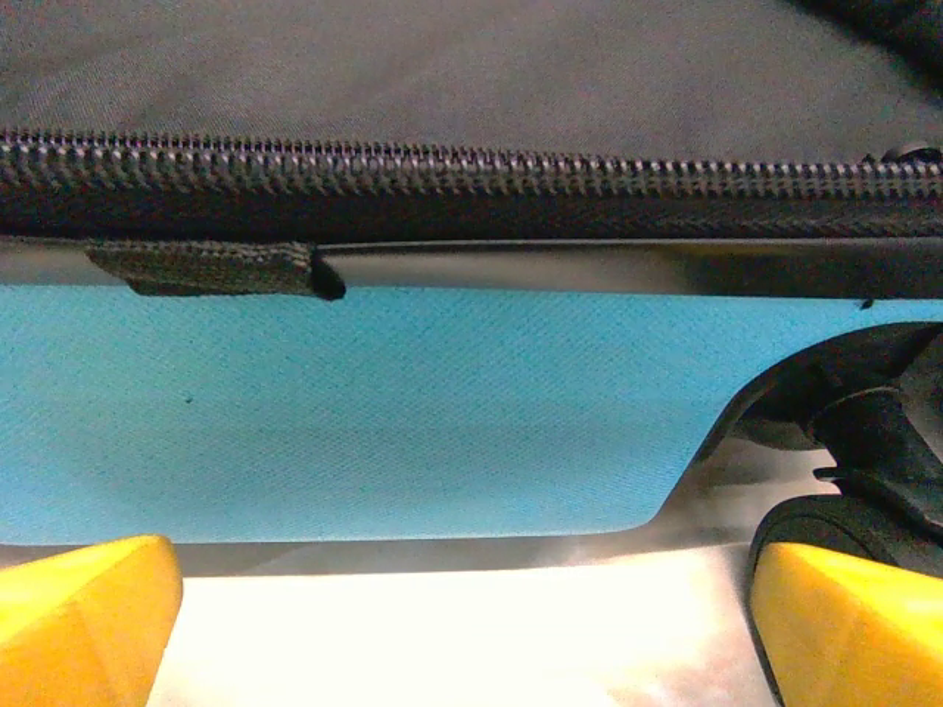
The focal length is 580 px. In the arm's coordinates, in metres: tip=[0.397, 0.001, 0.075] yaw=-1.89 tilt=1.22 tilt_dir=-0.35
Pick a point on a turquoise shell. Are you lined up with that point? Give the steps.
Turquoise shell: pixel (369, 413)
Where the gripper would land if lowered vertically: (445, 677)
Error right in the image ~ -0.018 m
Error up in the image ~ 0.019 m
Image right, in the arm's axes = (cos(yaw), sin(yaw)) = (cos(-1.89), sin(-1.89)) = (-0.314, -0.949)
Image up, in the arm's axes = (-sin(yaw), cos(yaw)) = (0.949, -0.314)
Move = error right * image right + error up * image up = -0.018 * (-0.314, -0.949) + 0.019 * (0.949, -0.314) = (0.024, 0.011) m
Target = tip + move = (0.397, 0.001) + (0.024, 0.011) = (0.421, 0.012) m
Length of the move = sqrt(0.024**2 + 0.011**2) = 0.026 m
Lined up (within 0.02 m)? 0.026 >= 0.02, so no
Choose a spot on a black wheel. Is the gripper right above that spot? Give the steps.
Black wheel: pixel (870, 442)
Where the gripper would land if lowered vertically: (445, 677)
Error right in the image ~ 0.088 m
Error up in the image ~ 0.033 m
Image right, in the arm's axes = (cos(yaw), sin(yaw)) = (cos(-1.89), sin(-1.89)) = (-0.314, -0.949)
Image up, in the arm's axes = (-sin(yaw), cos(yaw)) = (0.949, -0.314)
Move = error right * image right + error up * image up = 0.088 * (-0.314, -0.949) + 0.033 * (0.949, -0.314) = (0.004, -0.094) m
Target = tip + move = (0.397, 0.001) + (0.004, -0.094) = (0.401, -0.093) m
Length of the move = sqrt(0.004**2 + (-0.094)**2) = 0.094 m
Lined up (within 0.02 m)? 0.094 >= 0.02, so no
